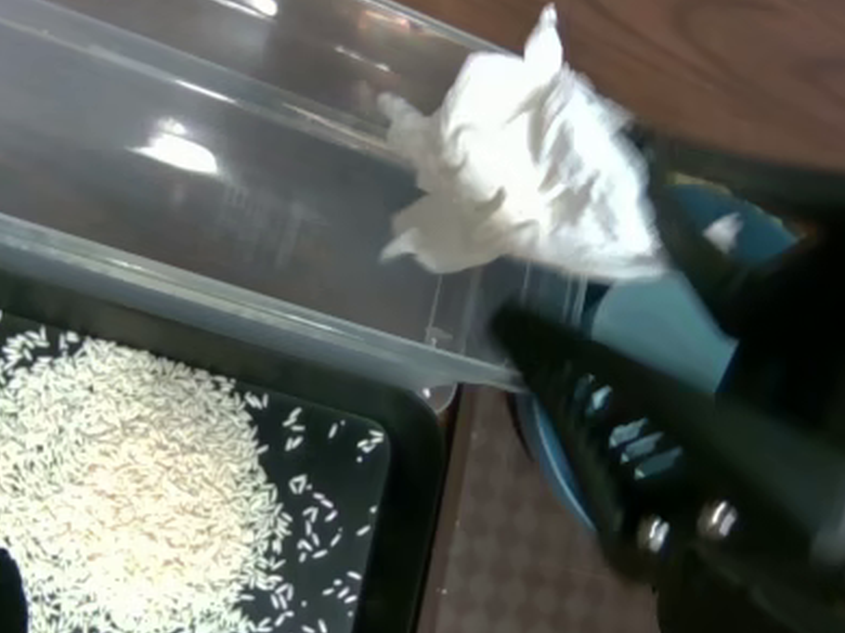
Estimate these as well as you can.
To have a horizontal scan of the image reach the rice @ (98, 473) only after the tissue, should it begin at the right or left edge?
right
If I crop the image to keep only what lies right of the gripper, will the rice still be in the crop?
no
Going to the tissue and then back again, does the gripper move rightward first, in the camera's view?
yes
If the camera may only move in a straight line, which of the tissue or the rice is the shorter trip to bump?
the tissue
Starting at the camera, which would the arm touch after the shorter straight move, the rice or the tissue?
the tissue
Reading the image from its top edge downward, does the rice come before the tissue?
no
